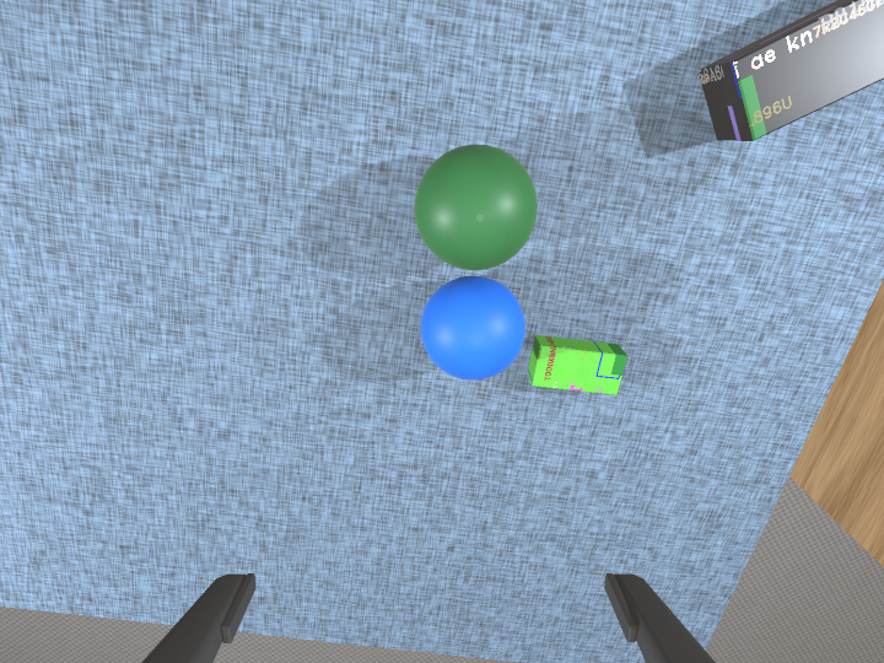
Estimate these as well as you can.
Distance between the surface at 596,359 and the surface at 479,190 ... 5 inches
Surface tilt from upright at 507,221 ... 65°
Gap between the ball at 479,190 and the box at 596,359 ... 2 inches
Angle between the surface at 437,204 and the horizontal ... 40°
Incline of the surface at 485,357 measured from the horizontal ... 16°
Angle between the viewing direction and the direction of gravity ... 21°
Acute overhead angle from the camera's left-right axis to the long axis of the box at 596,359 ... 7°
